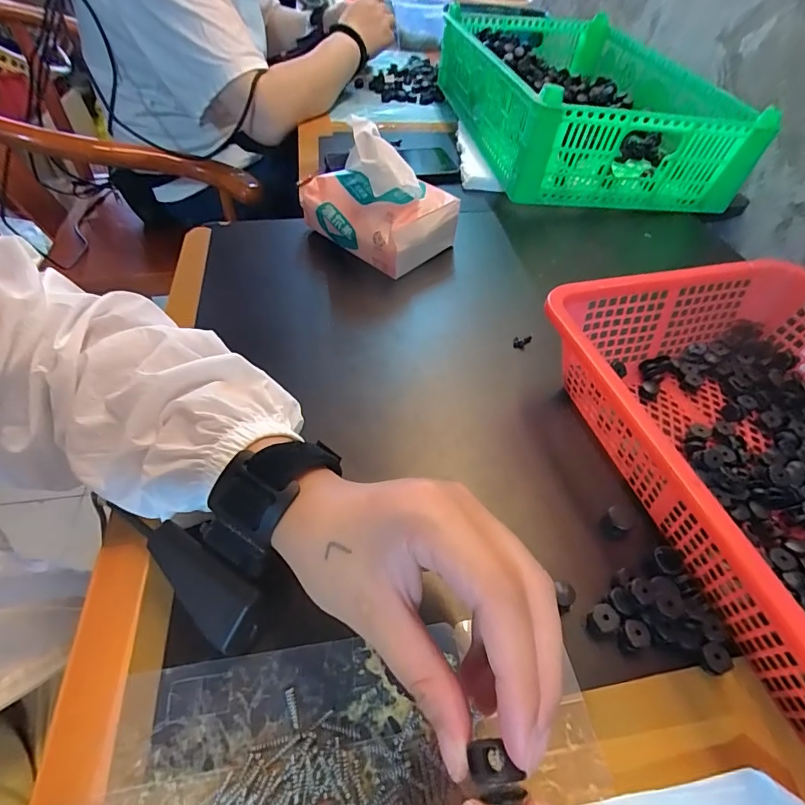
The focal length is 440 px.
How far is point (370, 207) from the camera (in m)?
0.391
